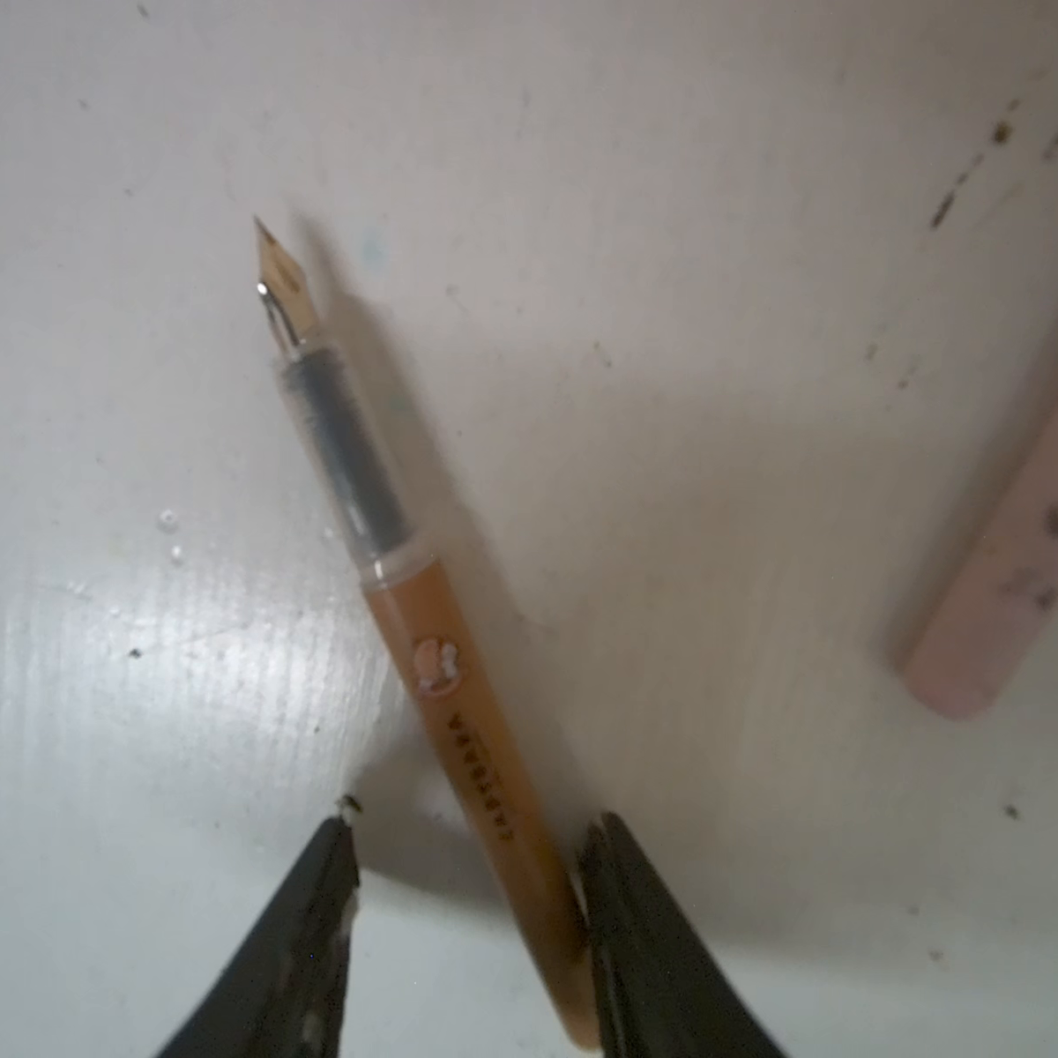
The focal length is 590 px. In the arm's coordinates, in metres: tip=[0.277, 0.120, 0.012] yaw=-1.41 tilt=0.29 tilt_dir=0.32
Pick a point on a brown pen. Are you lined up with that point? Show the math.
Brown pen: pixel (461, 715)
Going straight down, the gripper lands at: (462, 834)
Error right in the picture ≈ 0.000 m
Error up in the picture ≈ 0.024 m
Picture right, in the arm's axes = (cos(yaw), sin(yaw)) = (cos(-1.41), sin(-1.41)) = (0.160, -0.987)
Picture up, in the arm's axes = (-sin(yaw), cos(yaw)) = (0.987, 0.160)
Move = error right × picture right + error up × picture up = 0.000 × (0.160, -0.987) + 0.024 × (0.987, 0.160) = (0.024, 0.004) m
New position = tip + move = (0.277, 0.120) + (0.024, 0.004) = (0.301, 0.124) m
Length of the move = √(0.024² + 0.004²) = 0.024 m
Lined up (within 0.02 m)? 0.024 ≥ 0.02, so no
